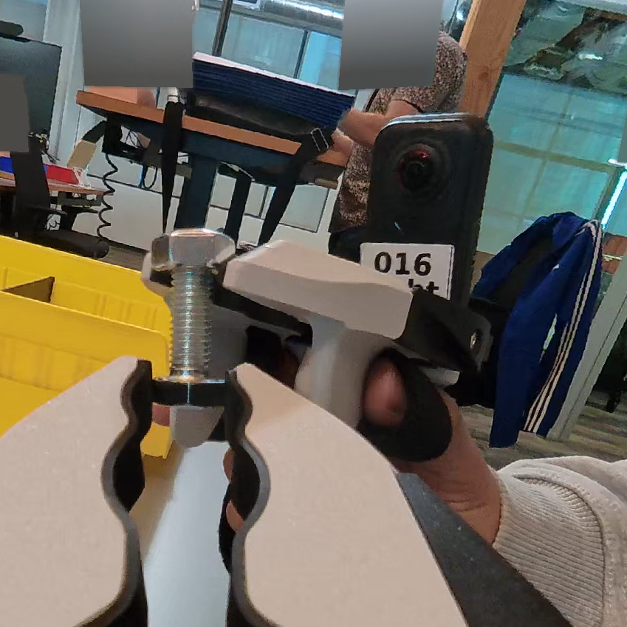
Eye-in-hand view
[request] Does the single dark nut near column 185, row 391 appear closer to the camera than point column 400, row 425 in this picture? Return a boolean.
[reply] true
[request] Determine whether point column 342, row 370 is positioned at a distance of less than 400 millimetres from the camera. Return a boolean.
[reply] true
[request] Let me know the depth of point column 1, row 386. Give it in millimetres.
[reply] around 321 millimetres
